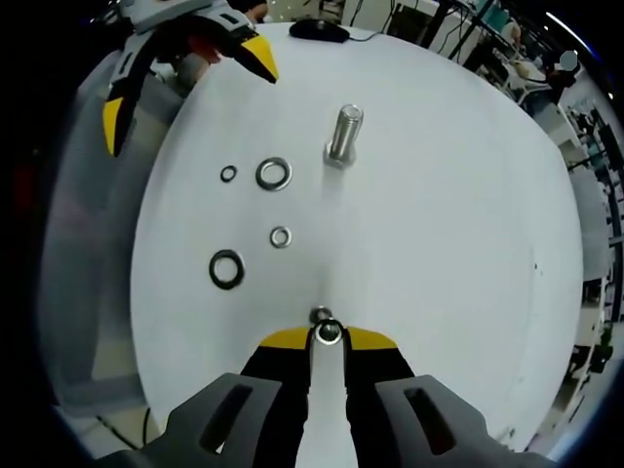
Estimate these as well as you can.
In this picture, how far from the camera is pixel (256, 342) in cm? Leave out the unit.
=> 16.1
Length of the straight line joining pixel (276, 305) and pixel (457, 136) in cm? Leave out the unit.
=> 31.4
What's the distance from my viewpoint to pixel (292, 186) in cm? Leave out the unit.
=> 18.6
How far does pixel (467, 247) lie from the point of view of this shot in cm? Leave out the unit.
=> 19.3
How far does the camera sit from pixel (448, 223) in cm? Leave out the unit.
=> 19.5
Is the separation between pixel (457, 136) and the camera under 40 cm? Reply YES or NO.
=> YES
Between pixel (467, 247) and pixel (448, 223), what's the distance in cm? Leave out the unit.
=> 3.8
